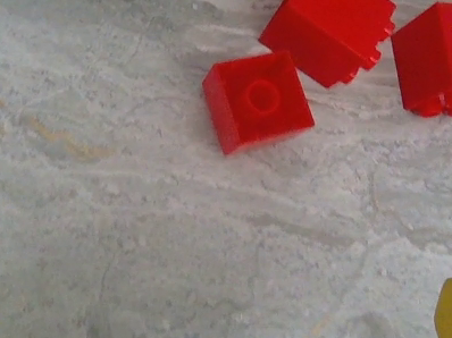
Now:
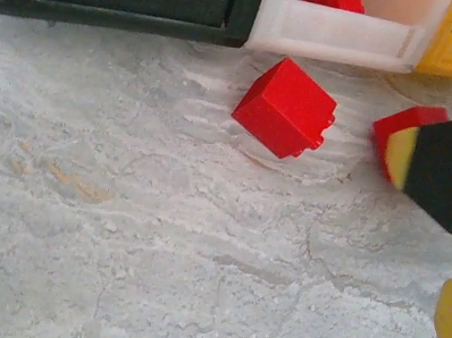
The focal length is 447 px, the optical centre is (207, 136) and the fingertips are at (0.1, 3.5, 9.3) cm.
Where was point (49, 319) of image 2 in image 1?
[44, 304]
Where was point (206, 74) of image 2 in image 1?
out of view
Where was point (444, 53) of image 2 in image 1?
out of view
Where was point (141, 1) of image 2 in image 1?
out of view
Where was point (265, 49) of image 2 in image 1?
out of view
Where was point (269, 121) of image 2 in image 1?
[306, 40]
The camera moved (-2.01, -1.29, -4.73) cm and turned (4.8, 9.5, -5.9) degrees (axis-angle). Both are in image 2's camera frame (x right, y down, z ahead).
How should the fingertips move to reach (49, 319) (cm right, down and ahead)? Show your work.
Match in image 1: (44, 304)
Lens distortion: small
Without the rotation = (44, 304) rotated by (-4.8, -9.5, 5.9) degrees = (-75, 341)
Disparity in x = -75 − 49 = -124 px
Pixels from centre = -75 − 207 = -282 px
Depth = (focal length × move right − pixels from centre × move ahead) ÷ disparity = (447 × (-2.01) − (-282) × (-4.73)) ÷ (-124) = (-898.47 − 1333.86) ÷ (-124) = -2232.33 ÷ (-124) = 18.0 cm
Right of the camera = (x − centre x) × depth ÷ focal length = (49 − 207) × 18.0 ÷ 447 = -6.4 cm
Down from the camera = (y − centre y) × depth ÷ focal length = (319 − 136) × 18.0 ÷ 447 = 7.4 cm
From the fingertips = (right, down, depth) − fingertips = (-6.4, 7.4, 18.0) − (0.1, 3.5, 9.3) = (-6.5, 3.9, 8.7) cm
Between the fingers? no
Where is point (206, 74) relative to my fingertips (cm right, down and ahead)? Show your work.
Match in image 1: out of view, so can't triangulate
Depth by eye ≈ 24.8 cm
Right of the camera = (x − centre x) × depth ÷ focal length = (206 − 207) × 24.8 ÷ 447 = -0.1 cm
Down from the camera = (y − centre y) × depth ÷ focal length = (74 − 136) × 24.8 ÷ 447 = -3.4 cm
From the fingertips = (right, down, depth) − fingertips = (-0.1, -3.4, 24.8) − (0.1, 3.5, 9.3) = (-0.2, -6.9, 15.5) cm
Between the fingers? no
